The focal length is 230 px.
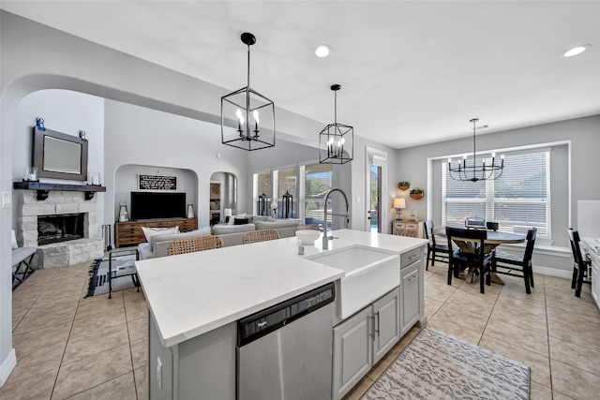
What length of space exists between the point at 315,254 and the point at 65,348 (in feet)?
7.65

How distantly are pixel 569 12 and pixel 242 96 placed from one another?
9.48 ft

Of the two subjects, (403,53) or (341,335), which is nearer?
(341,335)

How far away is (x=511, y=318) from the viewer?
2.50 meters

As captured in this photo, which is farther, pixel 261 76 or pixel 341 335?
pixel 261 76

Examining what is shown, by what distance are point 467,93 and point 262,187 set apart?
5975 mm

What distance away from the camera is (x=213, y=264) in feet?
4.83

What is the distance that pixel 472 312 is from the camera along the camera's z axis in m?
2.64

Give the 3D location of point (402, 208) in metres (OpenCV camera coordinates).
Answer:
(2.47, 0.20, 5.55)

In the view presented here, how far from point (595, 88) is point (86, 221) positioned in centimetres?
842

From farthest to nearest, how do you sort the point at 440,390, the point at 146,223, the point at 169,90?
1. the point at 146,223
2. the point at 169,90
3. the point at 440,390

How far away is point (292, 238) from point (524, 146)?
454cm

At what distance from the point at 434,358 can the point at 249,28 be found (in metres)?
2.98

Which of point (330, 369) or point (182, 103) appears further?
point (182, 103)

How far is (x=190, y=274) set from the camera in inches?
50.6

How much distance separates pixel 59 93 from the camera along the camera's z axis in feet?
14.3

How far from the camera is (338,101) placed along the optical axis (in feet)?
10.1

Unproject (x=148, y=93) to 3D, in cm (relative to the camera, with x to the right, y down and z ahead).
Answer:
(-142, -101, 217)

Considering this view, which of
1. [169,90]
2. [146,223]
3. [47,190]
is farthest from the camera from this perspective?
[146,223]

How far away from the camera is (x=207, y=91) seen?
8.45 feet

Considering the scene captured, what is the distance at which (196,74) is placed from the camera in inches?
94.2

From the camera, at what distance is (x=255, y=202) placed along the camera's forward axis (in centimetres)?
808

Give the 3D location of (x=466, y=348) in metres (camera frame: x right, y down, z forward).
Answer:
(1.45, 1.30, 2.00)
